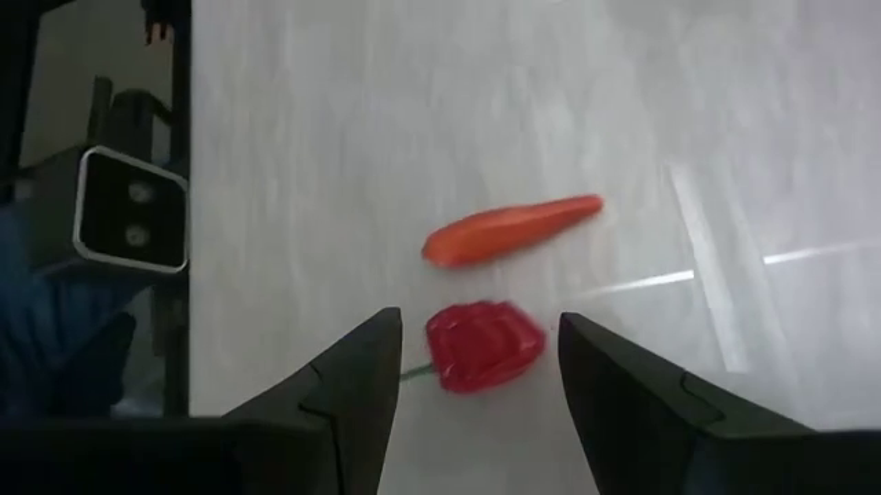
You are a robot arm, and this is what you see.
Judging from the image, the orange chili at pixel x=512, y=228 is about 6.0 cm long.
A grasp on the orange chili at pixel x=512, y=228 requires a jaw opening of about 1.4 cm.
The picture puts the orange chili at pixel x=512, y=228 at a depth of 14.3 cm.
